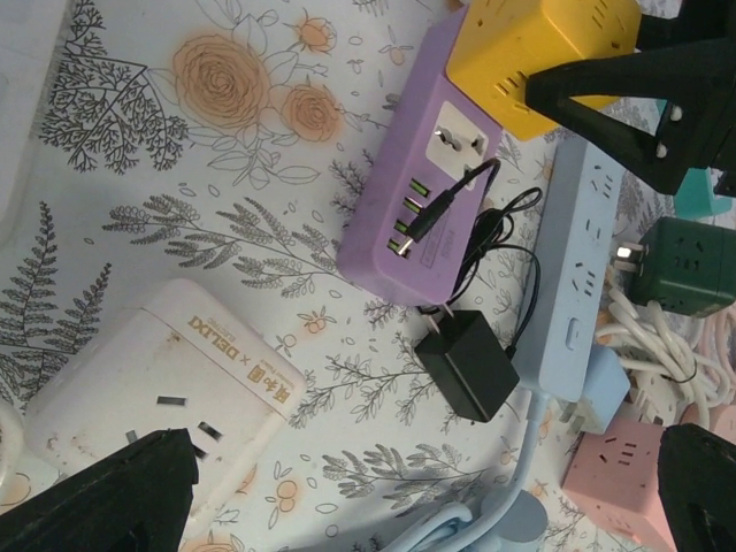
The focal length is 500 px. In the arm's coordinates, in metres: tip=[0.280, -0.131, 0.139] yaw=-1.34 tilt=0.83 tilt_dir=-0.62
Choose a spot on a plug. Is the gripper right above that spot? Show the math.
Plug: at (684, 261)
Spot straight below the gripper: (268, 401)
Gap right in the image ≈ 0.298 m
Gap up in the image ≈ 0.060 m
Image right, in the arm's axes = (cos(yaw), sin(yaw)) = (cos(-1.34), sin(-1.34)) = (0.229, -0.973)
Image up, in the arm's axes = (-sin(yaw), cos(yaw)) = (0.973, 0.229)
Move = gap right × image right + gap up × image up = 0.298 × (0.229, -0.973) + 0.060 × (0.973, 0.229) = (0.127, -0.276) m
New position = tip + move = (0.280, -0.131) + (0.127, -0.276) = (0.407, -0.407) m
Length of the move = √(0.127² + (-0.276)²) = 0.304 m
Lined up (within 0.02 m)? 0.304 ≥ 0.02, so no
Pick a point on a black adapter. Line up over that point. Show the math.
Black adapter: at (460, 353)
Spot straight below the gripper: (268, 401)
Gap right in the image ≈ 0.111 m
Gap up in the image ≈ 0.007 m
Image right, in the arm's axes = (cos(yaw), sin(yaw)) = (cos(-1.34), sin(-1.34)) = (0.229, -0.973)
Image up, in the arm's axes = (-sin(yaw), cos(yaw)) = (0.973, 0.229)
Move = gap right × image right + gap up × image up = 0.111 × (0.229, -0.973) + 0.007 × (0.973, 0.229) = (0.032, -0.106) m
New position = tip + move = (0.280, -0.131) + (0.032, -0.106) = (0.312, -0.237) m
Length of the move = √(0.032² + (-0.106)²) = 0.111 m
Lined up already (within 0.02 m)? 0.111 ≥ 0.02, so no
